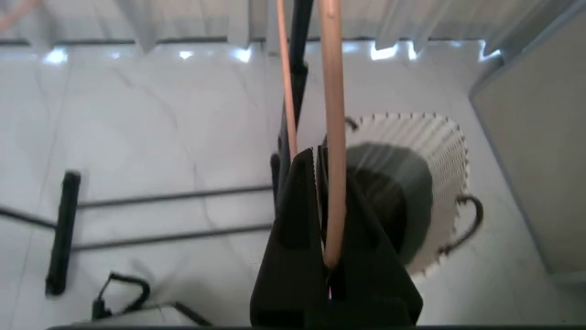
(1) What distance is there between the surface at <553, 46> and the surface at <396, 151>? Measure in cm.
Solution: ~67.3 centimeters
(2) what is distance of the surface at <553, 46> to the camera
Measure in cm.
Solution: ~97.2 centimeters
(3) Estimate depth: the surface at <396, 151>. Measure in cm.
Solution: ~87.0 centimeters
